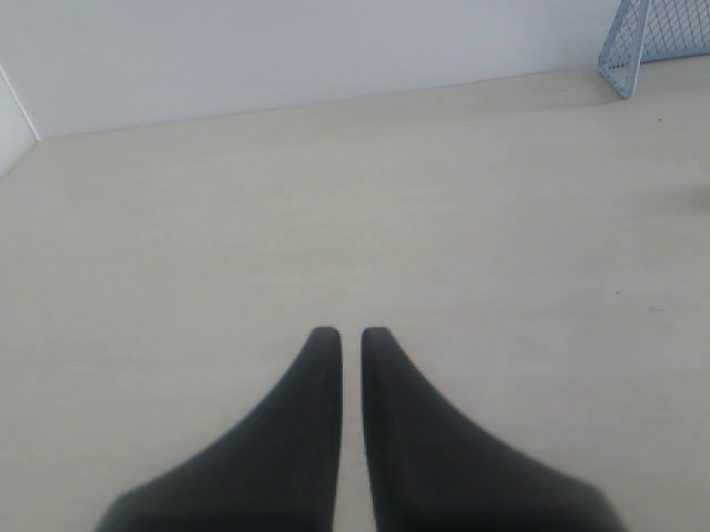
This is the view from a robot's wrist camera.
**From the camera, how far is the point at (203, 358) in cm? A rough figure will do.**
36

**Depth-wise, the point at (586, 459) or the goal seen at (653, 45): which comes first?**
point at (586, 459)

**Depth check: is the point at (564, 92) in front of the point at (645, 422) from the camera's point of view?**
no

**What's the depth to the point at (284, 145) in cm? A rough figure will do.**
60

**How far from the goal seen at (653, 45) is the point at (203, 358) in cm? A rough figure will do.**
57

